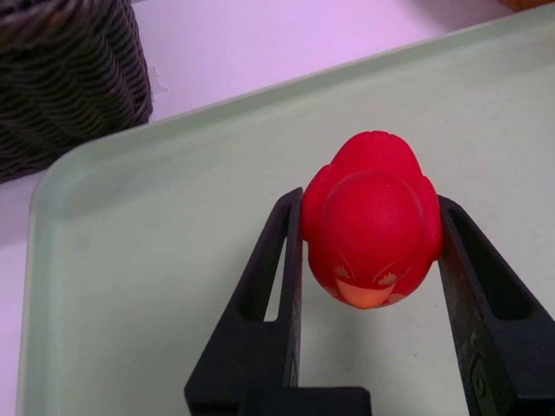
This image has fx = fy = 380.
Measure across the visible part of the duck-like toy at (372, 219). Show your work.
Real span: about 4.5 cm
Opposite edges: (309, 257), (432, 185)
Span in the image = sqrt((432 - 309)^2 + (257 - 185)^2) = 143 px
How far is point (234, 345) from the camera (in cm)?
8.0
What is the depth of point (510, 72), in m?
0.247
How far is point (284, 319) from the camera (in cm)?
8.5
